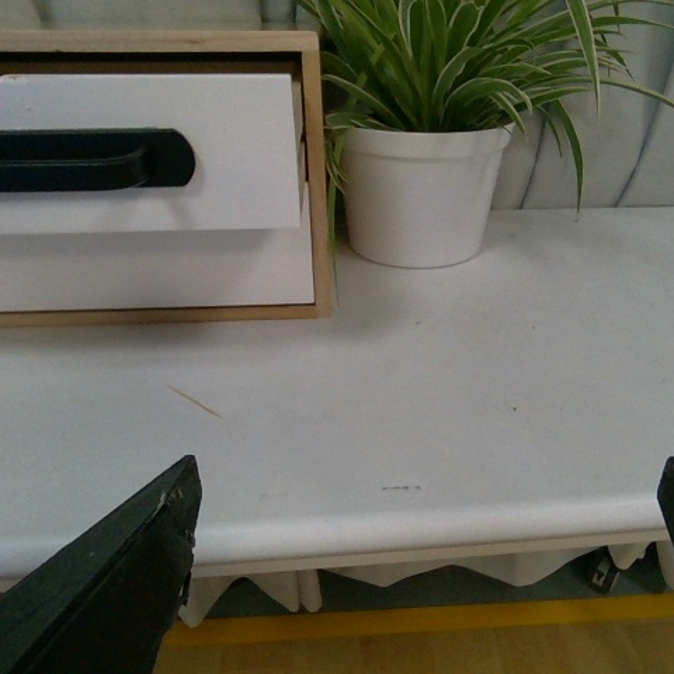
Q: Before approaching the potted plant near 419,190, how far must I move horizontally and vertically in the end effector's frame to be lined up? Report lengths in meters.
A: It's 0.031 m to the right and 0.059 m down in the gripper's frame.
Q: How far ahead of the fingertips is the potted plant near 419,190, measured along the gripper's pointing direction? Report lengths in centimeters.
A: About 41.6 cm, forward only.
